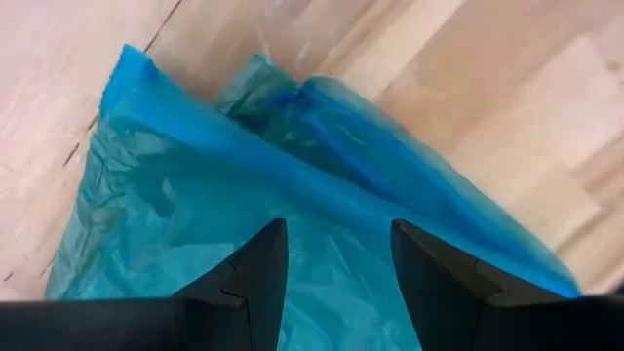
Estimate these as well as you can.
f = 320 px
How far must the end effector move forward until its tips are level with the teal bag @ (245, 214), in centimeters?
3.2
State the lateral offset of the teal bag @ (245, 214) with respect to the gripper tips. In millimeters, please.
left: 42
